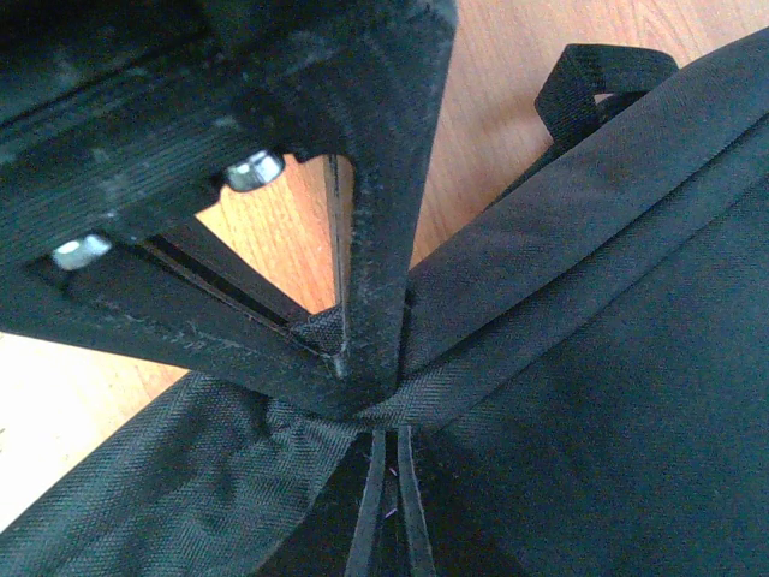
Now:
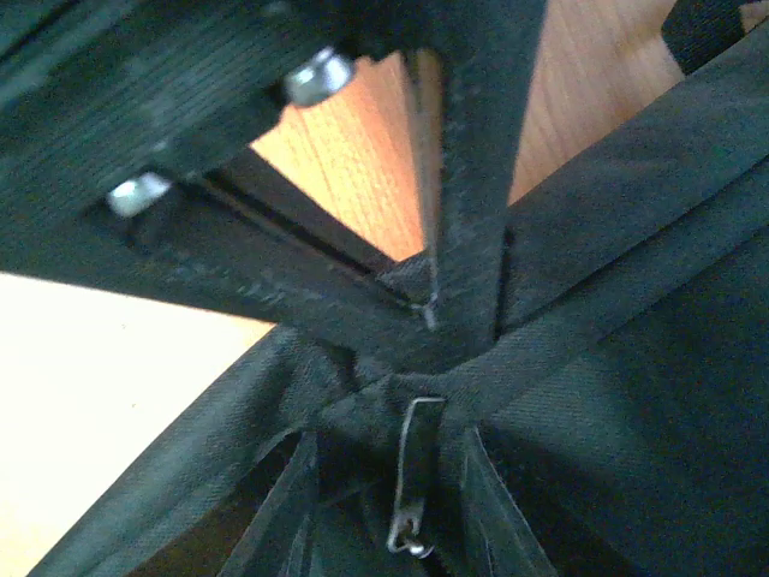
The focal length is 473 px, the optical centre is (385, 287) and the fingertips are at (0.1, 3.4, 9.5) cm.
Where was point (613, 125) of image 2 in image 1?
[485, 199]
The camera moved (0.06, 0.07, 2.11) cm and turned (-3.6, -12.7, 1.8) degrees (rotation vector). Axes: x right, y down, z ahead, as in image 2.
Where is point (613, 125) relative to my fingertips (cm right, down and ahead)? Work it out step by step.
In image 1: (485, 199)
Lens distortion: too large to triangulate
Depth ≈ 20.3 cm
Right of the camera = (x - centre x) · depth / focal length = (613 - 385) · 20.3 / 473 = 9.8 cm
Down from the camera = (y - centre y) · depth / focal length = (125 - 287) · 20.3 / 473 = -7.0 cm
From the fingertips = (right, down, depth) - fingertips = (9.8, -7.0, 20.3) - (0.1, 3.4, 9.5) = (9.7, -10.4, 10.8) cm
Is that point where the fingertips would close? no
